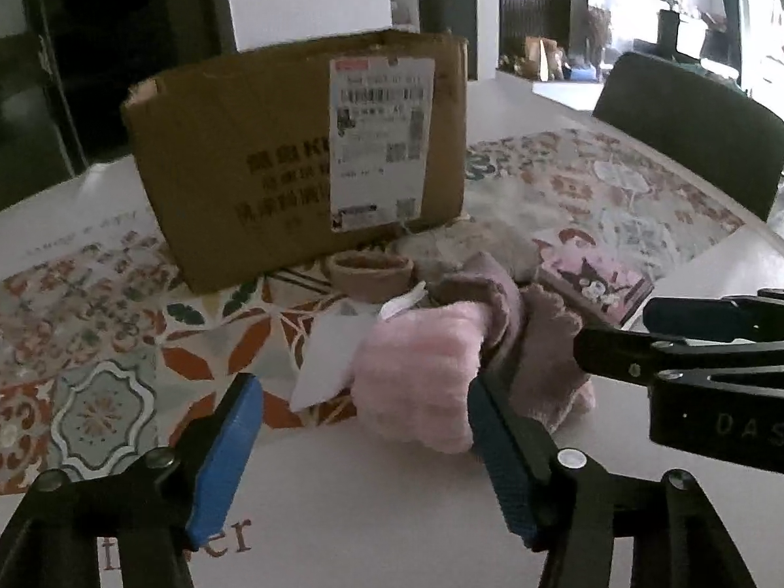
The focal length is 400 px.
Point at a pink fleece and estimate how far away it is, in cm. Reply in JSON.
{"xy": [414, 369], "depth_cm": 15.5}
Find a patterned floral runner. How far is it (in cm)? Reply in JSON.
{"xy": [80, 363], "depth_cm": 24.4}
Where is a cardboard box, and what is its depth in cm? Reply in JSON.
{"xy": [244, 176], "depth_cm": 24.7}
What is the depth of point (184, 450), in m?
0.079
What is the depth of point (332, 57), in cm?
22.0
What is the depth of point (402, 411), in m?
0.157
